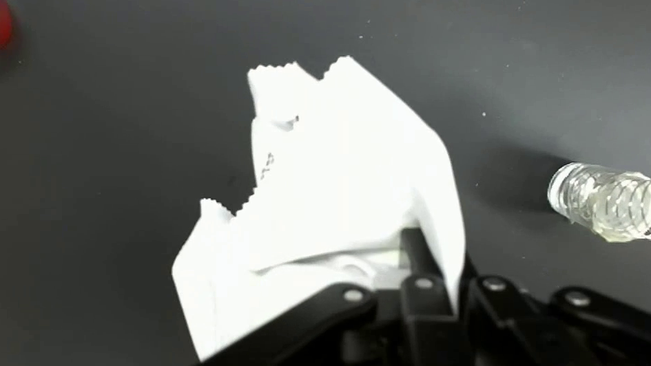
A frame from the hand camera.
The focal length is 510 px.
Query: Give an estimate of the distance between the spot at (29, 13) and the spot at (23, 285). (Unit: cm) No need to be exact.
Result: The distance is about 20 cm.
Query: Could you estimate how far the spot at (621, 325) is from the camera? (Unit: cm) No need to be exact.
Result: It's 11 cm away.
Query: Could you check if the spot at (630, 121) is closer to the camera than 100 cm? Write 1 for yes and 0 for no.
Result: 1
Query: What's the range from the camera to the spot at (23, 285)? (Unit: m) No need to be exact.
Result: About 0.40 m.
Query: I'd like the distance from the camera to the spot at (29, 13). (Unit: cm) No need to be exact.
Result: Around 36 cm.
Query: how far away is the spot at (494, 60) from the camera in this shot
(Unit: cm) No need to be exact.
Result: It's about 41 cm away.
